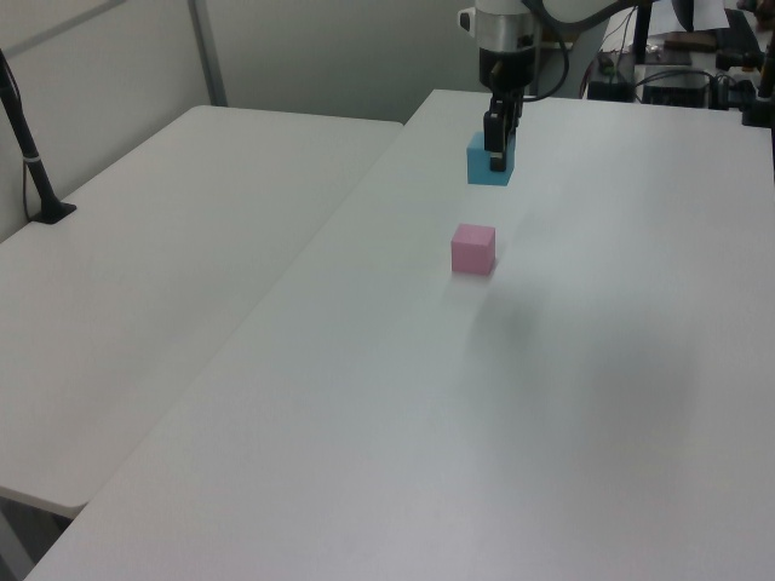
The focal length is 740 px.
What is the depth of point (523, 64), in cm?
97.8
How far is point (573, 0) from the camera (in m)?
0.809
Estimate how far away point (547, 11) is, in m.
0.828
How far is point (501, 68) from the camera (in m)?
0.979
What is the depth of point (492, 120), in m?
0.996
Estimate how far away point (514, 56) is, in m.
0.979
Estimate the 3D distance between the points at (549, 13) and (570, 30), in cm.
3.6
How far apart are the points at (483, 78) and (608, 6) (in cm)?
22.3
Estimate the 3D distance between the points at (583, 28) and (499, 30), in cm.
13.3
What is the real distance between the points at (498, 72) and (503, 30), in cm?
5.8
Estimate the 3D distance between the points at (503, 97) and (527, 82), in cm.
3.8
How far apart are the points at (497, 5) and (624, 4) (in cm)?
17.3
